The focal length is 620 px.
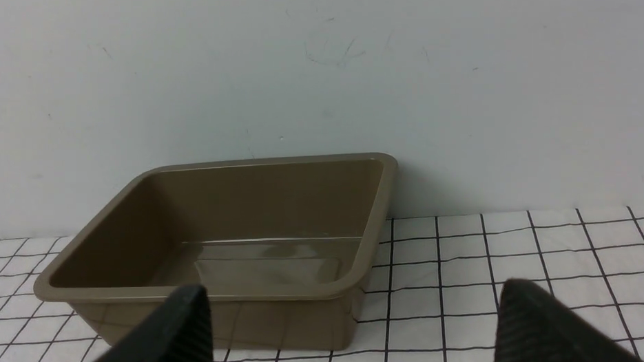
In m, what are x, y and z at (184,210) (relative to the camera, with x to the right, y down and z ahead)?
(-0.160, 0.035, 0.732)

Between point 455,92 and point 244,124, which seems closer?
point 455,92

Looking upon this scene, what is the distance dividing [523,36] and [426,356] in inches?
11.97

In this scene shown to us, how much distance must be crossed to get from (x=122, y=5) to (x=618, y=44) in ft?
1.590

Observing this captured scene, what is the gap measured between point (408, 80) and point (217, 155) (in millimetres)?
239

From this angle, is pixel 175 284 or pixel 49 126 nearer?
pixel 175 284

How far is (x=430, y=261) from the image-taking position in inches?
24.77

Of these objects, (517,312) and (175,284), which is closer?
(517,312)

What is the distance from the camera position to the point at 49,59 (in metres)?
0.697

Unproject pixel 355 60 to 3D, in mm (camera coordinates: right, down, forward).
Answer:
(33, -121, 624)

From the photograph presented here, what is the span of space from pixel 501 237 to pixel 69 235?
0.547 m

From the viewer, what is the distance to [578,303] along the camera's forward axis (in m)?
0.536

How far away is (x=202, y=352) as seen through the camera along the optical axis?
0.113 metres

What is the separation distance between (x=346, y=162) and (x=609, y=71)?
0.267 meters

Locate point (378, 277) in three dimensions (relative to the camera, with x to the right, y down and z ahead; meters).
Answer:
(0.056, 0.096, 0.621)

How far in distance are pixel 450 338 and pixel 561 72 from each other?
0.271 metres

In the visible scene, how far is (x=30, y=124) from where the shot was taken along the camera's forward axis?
75.0cm

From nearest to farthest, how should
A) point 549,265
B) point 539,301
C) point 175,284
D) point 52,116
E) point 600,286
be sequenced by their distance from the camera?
point 539,301
point 600,286
point 549,265
point 175,284
point 52,116

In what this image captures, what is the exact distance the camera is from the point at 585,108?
1.976 ft

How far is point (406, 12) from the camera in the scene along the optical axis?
589mm

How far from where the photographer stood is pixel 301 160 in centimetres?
67.5

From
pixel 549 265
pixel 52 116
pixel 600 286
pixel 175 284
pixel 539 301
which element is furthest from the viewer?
pixel 52 116

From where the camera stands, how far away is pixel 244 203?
70.9 cm
